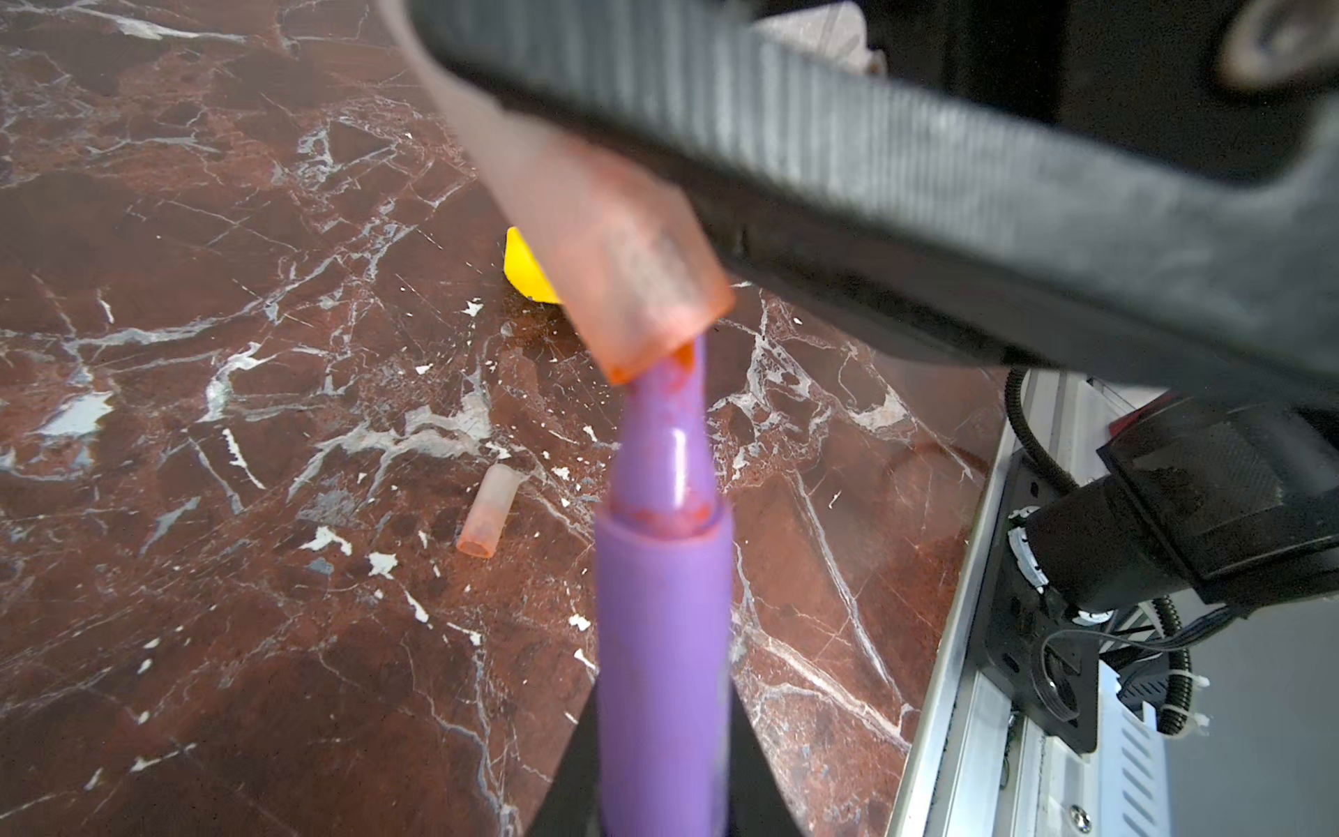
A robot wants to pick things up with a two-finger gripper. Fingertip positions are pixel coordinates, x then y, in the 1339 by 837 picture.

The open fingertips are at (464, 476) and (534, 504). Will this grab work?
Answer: Yes

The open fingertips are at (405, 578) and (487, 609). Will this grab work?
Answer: No

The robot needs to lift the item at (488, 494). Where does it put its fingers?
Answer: [[449, 498], [533, 523]]

